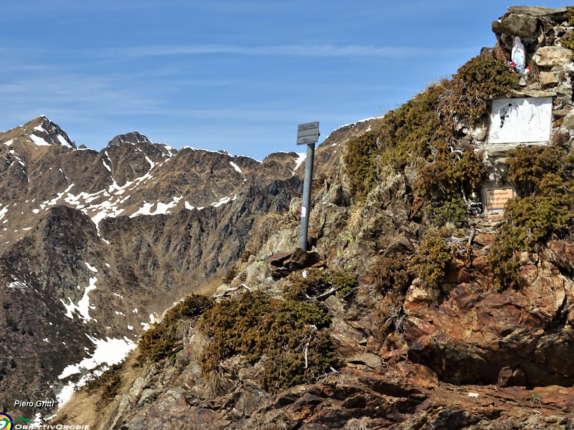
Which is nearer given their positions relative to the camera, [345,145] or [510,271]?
[510,271]

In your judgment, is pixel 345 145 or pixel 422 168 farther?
pixel 345 145

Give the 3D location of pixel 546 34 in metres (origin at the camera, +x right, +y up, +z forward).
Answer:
(7.11, 4.95, 14.94)

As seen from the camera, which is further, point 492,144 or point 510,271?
point 492,144

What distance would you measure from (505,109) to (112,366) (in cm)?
1593

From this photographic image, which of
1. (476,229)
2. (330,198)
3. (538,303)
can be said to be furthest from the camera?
(330,198)

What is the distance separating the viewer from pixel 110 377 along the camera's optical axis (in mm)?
19873

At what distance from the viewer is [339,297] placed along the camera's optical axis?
546 inches

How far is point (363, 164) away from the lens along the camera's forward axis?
16.7 metres

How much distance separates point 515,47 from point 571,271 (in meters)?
6.66

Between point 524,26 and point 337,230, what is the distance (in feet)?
25.0

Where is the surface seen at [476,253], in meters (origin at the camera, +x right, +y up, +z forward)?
(4.16, -0.85, 12.03)

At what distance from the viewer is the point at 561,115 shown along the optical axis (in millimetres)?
13386

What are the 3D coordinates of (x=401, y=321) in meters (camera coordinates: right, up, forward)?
(2.56, -2.39, 12.30)

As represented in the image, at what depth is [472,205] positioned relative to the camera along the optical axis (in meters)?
13.4

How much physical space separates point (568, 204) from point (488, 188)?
1.96m

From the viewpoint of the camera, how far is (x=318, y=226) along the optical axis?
17.2m

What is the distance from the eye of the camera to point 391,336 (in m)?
12.3

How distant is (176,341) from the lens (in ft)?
53.0

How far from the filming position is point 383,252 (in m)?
14.0

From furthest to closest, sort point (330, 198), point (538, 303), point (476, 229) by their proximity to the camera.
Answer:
point (330, 198) > point (476, 229) > point (538, 303)

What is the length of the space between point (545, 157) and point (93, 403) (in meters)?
16.8

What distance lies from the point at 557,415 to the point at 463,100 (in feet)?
26.5
